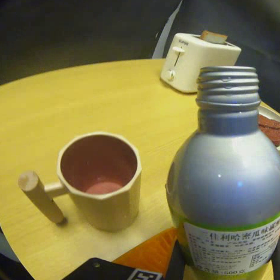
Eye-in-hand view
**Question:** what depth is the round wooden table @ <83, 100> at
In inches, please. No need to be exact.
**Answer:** about 19 inches

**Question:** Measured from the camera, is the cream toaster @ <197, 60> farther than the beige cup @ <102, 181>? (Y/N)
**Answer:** Y

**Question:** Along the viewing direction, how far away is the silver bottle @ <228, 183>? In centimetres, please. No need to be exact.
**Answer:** about 7 centimetres

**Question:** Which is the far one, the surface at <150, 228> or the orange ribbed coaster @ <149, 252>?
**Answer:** the surface at <150, 228>

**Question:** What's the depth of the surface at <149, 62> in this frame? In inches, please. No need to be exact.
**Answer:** about 28 inches

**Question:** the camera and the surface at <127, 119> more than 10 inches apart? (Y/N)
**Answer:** Y

